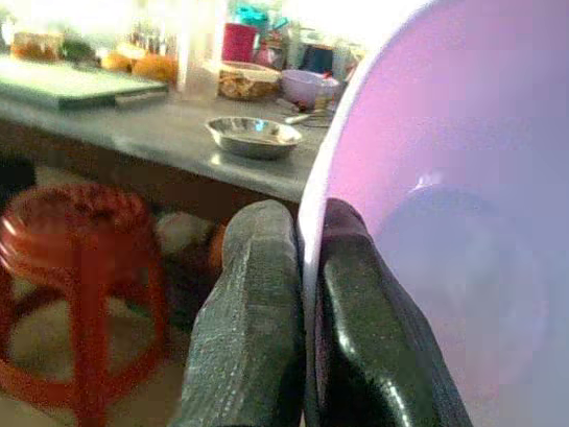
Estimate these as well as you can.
Are the camera and the spot at pixel (528, 353) separated by more than 7.7cm?
yes

In this image, is the spot at pixel (247, 122) over 160cm away from the camera?
no

From the camera's point of view, which is nearer: the spot at pixel (558, 189) or the spot at pixel (315, 333)?
The spot at pixel (315, 333), by the look of it.

The spot at pixel (528, 353) is how far from the spot at pixel (247, 122)?
About 59.2cm apart.

Is the spot at pixel (529, 385) at a shallower depth than the spot at pixel (155, 61)?
yes

What's the camera's distance to the spot at pixel (69, 383)?
Close to 91.1cm.

